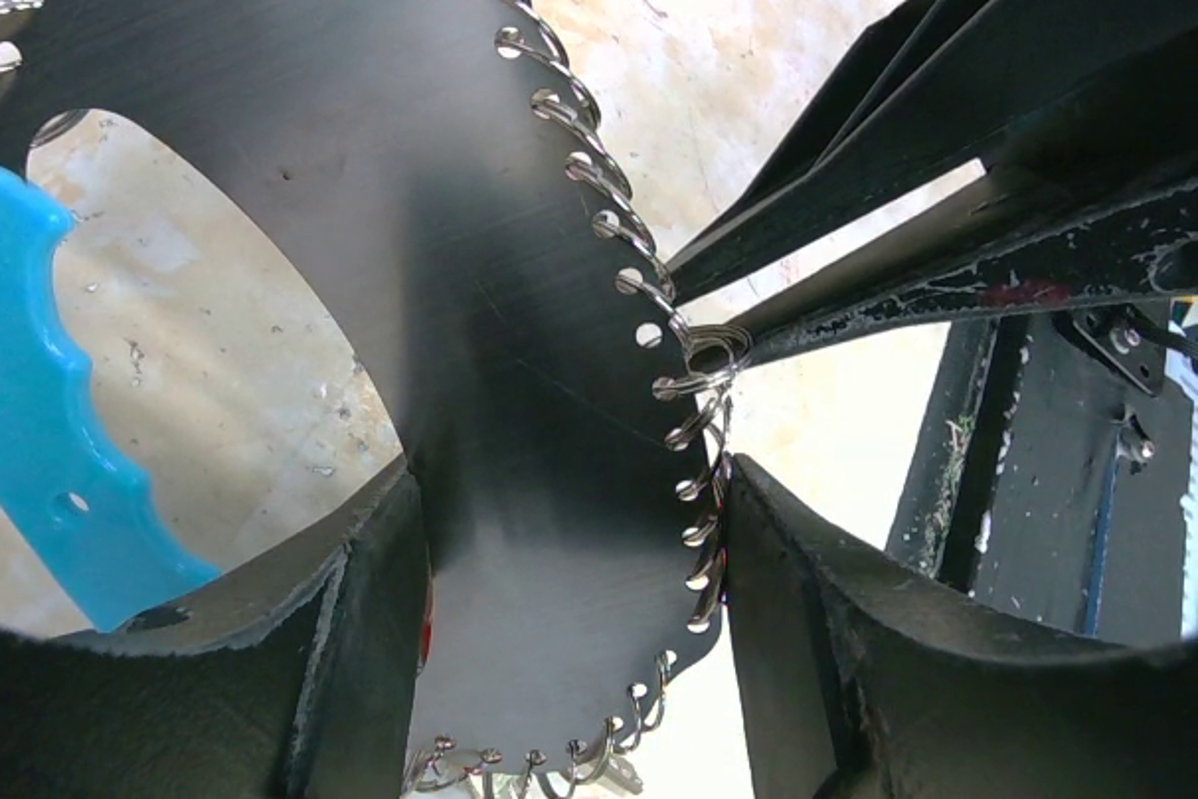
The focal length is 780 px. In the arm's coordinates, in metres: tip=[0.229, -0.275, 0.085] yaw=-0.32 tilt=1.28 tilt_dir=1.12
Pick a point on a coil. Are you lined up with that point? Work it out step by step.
Coil: at (716, 349)
Going straight down, the gripper lands at: (580, 474)
Gap right in the picture ≈ 0.013 m
Gap up in the picture ≈ 0.016 m
Picture right, in the arm's axes = (cos(yaw), sin(yaw)) = (cos(-0.32), sin(-0.32)) = (0.949, -0.315)
Picture up, in the arm's axes = (-sin(yaw), cos(yaw)) = (0.315, 0.949)
Move = gap right × picture right + gap up × picture up = 0.013 × (0.949, -0.315) + 0.016 × (0.315, 0.949) = (0.017, 0.011) m
Goal = tip + move = (0.229, -0.275) + (0.017, 0.011) = (0.246, -0.264) m
Length of the move = √(0.017² + 0.011²) = 0.02025 m
Lined up (within 0.02 m)? 0.02025 ≥ 0.02, so no
